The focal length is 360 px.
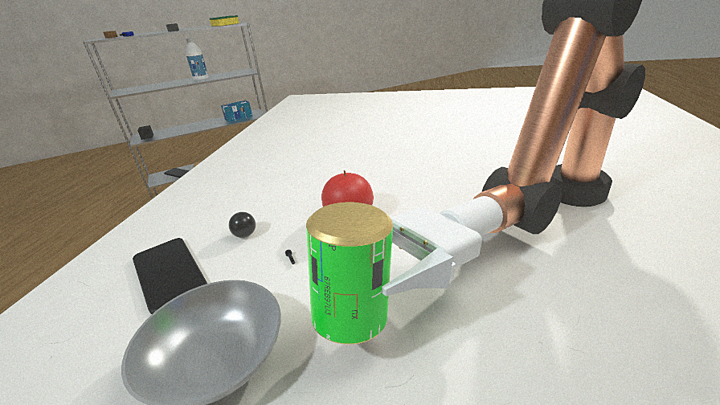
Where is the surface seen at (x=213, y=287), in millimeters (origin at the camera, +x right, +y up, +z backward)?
(-167, -97, -408)

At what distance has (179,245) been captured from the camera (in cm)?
53.4

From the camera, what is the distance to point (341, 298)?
0.295 m

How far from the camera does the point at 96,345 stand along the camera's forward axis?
395 mm

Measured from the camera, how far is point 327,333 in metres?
0.317

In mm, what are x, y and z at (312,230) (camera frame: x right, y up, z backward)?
(-38, -22, -288)

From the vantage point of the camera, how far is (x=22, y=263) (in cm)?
163.1

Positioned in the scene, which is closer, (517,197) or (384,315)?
(384,315)

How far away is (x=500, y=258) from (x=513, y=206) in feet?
0.251

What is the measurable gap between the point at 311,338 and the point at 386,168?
1.371 feet

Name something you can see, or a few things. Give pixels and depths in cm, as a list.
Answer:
- ball (242, 224): 52.8 cm
- phone (166, 272): 48.1 cm
- can (349, 271): 28.3 cm
- bowl (202, 344): 38.1 cm

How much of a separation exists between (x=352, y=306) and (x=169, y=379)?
0.201 meters

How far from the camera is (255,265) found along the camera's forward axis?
49.2 cm

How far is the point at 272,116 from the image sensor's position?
1099 mm

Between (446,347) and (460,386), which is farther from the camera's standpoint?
(446,347)

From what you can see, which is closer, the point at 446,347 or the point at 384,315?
the point at 384,315

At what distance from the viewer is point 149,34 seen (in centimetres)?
146.7

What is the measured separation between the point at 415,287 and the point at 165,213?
510mm
